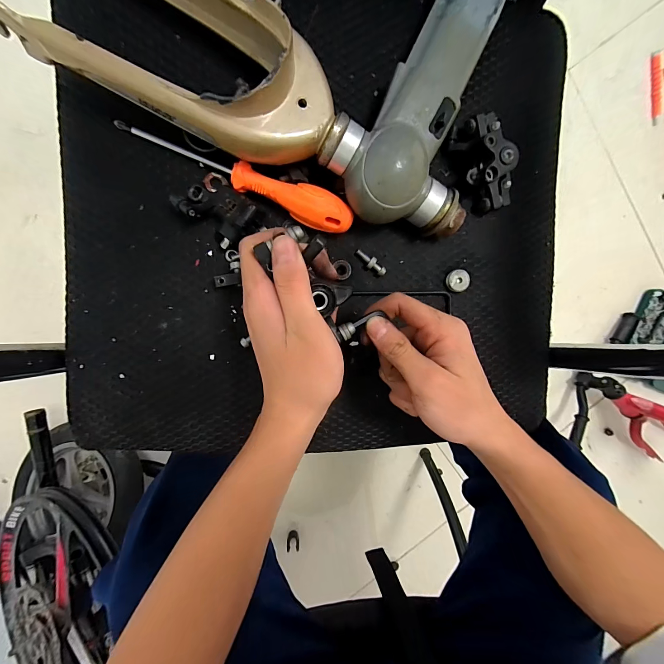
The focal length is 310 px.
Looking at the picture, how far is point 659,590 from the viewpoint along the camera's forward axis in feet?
0.719

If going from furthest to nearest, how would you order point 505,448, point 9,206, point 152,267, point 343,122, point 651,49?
point 651,49
point 9,206
point 152,267
point 343,122
point 505,448

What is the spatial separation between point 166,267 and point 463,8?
329 mm

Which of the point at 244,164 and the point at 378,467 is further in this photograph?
the point at 378,467

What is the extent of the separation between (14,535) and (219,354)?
671 millimetres

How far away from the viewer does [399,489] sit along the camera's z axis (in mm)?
836

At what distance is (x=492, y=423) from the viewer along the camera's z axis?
20.6 cm

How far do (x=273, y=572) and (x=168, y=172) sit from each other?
0.430m

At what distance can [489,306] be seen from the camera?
30.7cm

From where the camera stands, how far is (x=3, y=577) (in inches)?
23.20

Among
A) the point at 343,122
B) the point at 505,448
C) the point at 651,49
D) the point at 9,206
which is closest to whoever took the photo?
the point at 505,448

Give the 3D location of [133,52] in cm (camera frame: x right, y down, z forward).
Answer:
(-15.9, -22.4, 24.7)

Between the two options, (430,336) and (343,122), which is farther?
(343,122)

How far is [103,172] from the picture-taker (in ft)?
0.828

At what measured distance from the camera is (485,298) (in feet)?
1.010

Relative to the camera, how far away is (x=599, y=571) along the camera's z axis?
0.224m

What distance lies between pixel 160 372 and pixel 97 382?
0.053 m

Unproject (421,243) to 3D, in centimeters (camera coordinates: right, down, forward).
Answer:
(8.7, -8.6, 30.0)

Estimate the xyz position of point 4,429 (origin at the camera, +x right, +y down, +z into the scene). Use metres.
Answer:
(-0.775, 0.230, 0.732)

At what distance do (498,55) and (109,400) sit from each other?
0.473m

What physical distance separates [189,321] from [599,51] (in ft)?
3.728

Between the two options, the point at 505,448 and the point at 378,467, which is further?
the point at 378,467

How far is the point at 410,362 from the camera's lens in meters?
0.206
